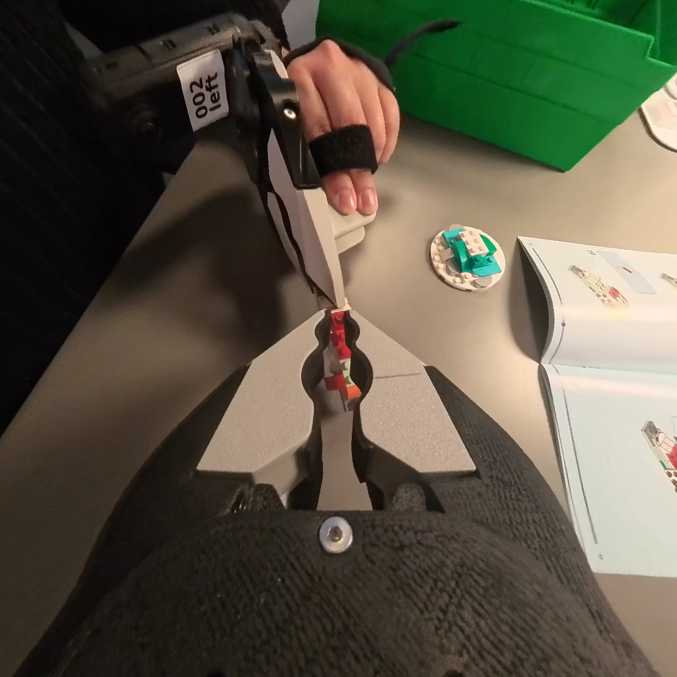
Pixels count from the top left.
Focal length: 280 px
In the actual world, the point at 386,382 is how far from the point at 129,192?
27.2 centimetres

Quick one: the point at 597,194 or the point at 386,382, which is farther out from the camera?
the point at 597,194

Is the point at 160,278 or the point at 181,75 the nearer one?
the point at 181,75

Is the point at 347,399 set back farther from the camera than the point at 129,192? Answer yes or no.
no

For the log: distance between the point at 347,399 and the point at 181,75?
20.7 centimetres

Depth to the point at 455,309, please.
22.7 centimetres

